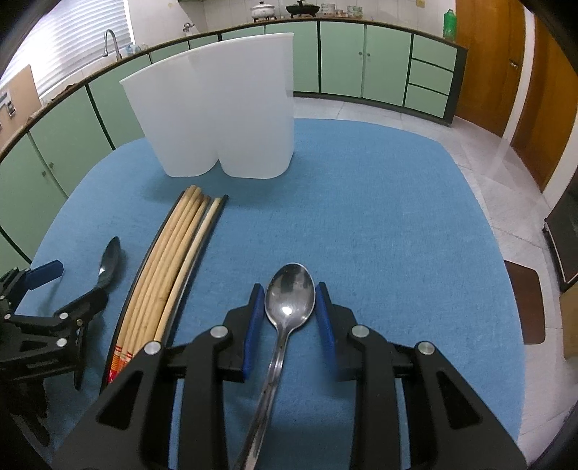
Query: how far away is pixel (474,295) from the camera in this shot
Result: Pixel (474,295) sits about 12 cm away.
Query: Is pixel (383,106) nearer the camera than pixel (138,259), or is it the reverse?
Result: I'd say pixel (138,259).
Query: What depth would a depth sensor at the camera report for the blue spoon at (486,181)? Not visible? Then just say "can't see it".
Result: can't see it
Query: Looking at this photo, what's the depth of the shiny metal spoon? Not visible? Then just say "can't see it".
Result: It's roughly 12 cm from the lens.
